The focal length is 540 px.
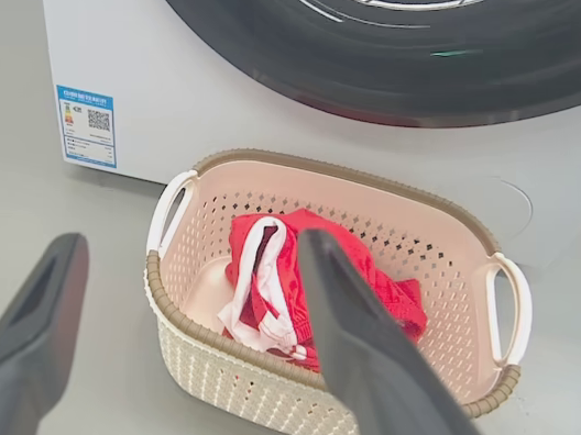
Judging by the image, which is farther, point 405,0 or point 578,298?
point 578,298

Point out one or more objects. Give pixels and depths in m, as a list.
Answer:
- washing machine (95, 44): 0.486 m

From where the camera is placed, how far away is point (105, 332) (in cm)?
48.6

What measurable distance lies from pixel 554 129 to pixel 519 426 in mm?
262

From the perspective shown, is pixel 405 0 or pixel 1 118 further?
pixel 1 118

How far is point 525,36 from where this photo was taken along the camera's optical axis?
41.1cm

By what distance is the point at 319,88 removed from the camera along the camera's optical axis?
469 mm

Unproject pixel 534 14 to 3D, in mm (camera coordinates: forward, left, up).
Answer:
(403, -171, 144)

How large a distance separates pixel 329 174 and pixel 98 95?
250mm

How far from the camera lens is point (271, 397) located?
396 millimetres

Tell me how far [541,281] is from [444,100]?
30.2cm

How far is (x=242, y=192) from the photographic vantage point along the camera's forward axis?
51.7 cm

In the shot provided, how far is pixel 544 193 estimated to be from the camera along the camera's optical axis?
22.28 inches

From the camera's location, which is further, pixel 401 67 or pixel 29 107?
pixel 29 107

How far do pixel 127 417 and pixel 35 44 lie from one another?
1.869 ft

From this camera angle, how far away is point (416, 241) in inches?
21.06

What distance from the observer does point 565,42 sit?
1.338 ft

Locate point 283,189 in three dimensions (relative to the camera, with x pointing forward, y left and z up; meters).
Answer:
(0.521, 0.007, 0.027)
